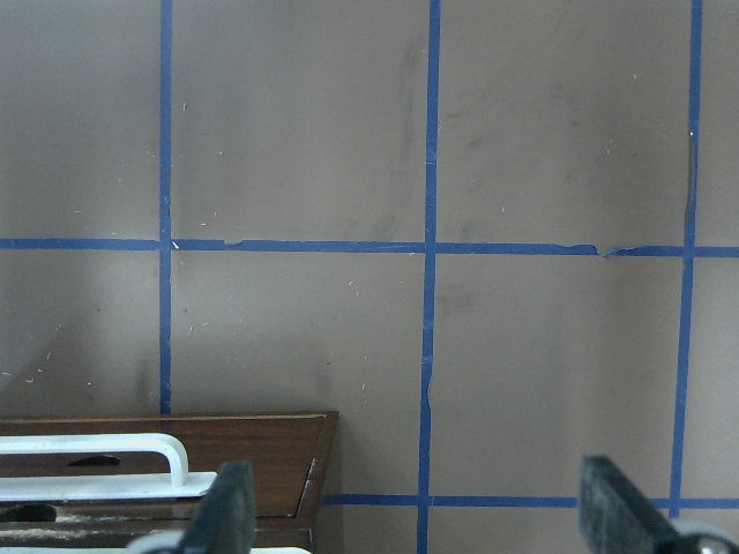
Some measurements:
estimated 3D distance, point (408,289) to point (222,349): 18.3 centimetres
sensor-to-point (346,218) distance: 49.5 centimetres
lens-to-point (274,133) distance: 49.0 centimetres
